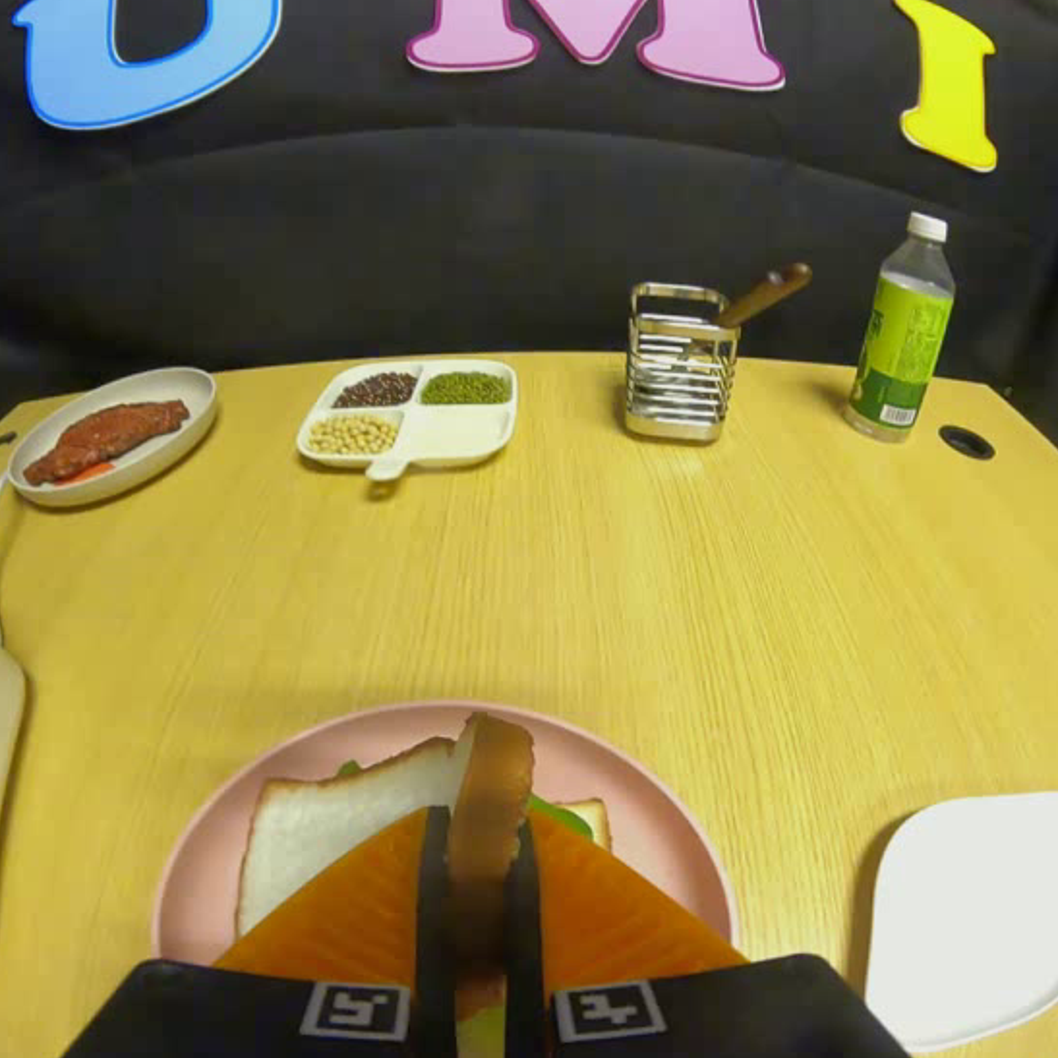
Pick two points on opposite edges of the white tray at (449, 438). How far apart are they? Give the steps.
True size ≈ 15.5 cm
Edges: (299, 424), (516, 415)
Apparent size = √((516 - 299)² + (424 - 415)²) = 217 px
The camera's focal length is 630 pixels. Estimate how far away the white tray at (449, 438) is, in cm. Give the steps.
Depth = focal length × true size / apparent size = 630 × 15.5 / 217 = 45.0 cm
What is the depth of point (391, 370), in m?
0.50
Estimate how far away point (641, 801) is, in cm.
21.2
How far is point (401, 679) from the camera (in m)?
0.28
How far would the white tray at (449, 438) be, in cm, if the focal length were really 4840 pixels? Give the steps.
Depth = focal length × true size / apparent size = 4840 × 15.5 / 217 = 345.7 cm
